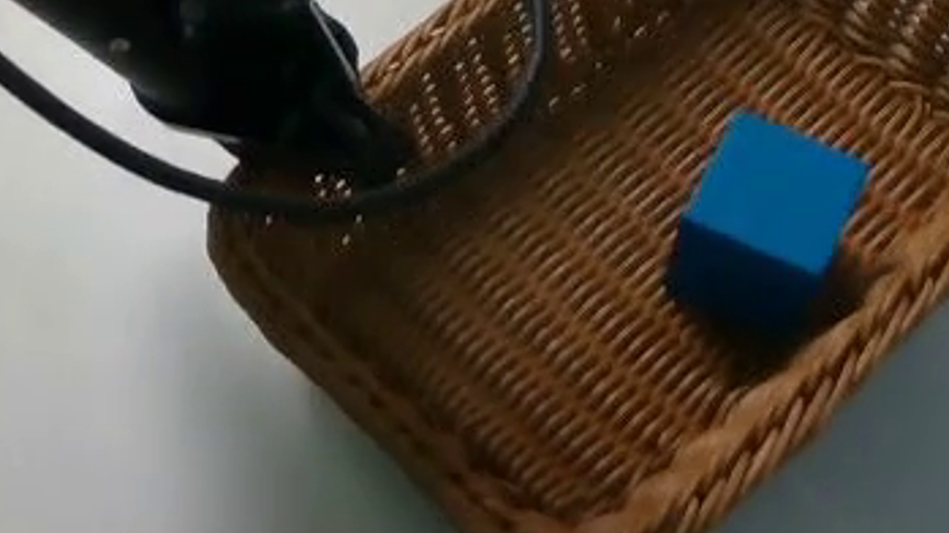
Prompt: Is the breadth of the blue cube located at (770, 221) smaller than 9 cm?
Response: yes

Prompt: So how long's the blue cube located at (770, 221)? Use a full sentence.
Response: The span of the blue cube located at (770, 221) along its longest direction is 7.4 cm.

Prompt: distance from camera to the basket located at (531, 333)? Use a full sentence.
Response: In camera coordinates, the basket located at (531, 333) has a depth of 60.5 cm.

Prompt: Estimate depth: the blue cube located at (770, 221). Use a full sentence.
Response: Measured from the camera, the blue cube located at (770, 221) is 55.9 cm away.

